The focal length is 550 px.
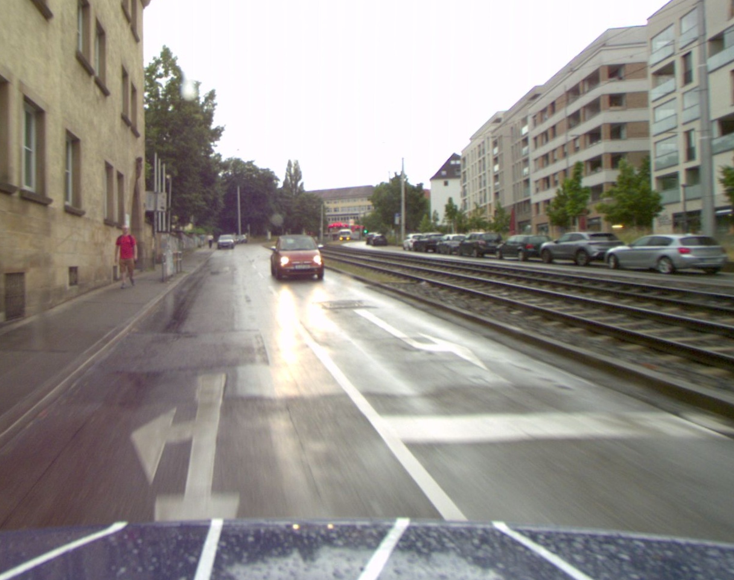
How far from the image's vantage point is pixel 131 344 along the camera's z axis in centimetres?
822

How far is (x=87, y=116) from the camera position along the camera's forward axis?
12323 mm

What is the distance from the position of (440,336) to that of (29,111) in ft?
26.9

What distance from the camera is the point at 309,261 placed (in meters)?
19.0

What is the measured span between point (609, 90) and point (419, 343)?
60.6 metres

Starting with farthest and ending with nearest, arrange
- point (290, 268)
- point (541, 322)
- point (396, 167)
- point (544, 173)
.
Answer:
point (544, 173) > point (396, 167) > point (290, 268) > point (541, 322)

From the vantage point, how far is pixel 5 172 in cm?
762

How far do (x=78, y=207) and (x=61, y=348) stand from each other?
20.1 ft

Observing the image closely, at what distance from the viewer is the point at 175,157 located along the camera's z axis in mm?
36345

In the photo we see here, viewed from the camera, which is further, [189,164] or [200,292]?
[189,164]

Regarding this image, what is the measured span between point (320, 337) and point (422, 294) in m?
4.51

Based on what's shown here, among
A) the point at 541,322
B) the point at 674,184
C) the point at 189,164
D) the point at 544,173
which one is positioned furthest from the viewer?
the point at 544,173

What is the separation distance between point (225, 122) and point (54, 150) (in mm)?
33621

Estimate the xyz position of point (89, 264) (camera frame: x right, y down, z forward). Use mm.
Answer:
(-7024, -600, 12622)

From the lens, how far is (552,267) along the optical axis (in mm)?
20431

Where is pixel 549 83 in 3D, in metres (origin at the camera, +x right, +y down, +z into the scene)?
(20.68, -25.16, 73.03)

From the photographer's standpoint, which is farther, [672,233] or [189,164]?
[189,164]

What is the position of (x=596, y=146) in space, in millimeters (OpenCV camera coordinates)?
(22295, -15110, 64327)

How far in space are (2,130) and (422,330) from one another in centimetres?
742

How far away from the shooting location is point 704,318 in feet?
33.3

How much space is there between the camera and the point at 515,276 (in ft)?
58.6

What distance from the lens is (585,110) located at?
64.0 m

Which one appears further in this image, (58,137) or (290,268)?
(290,268)
